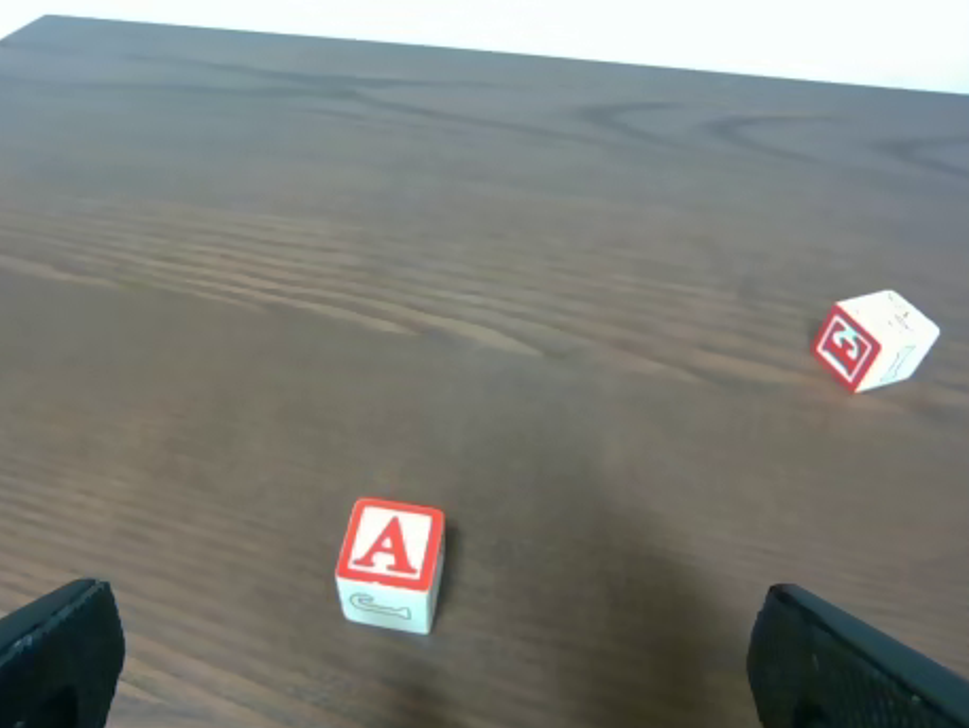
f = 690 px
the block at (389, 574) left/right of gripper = Left.
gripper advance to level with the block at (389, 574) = 0.093m.
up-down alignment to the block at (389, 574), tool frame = Down by 0.076m.
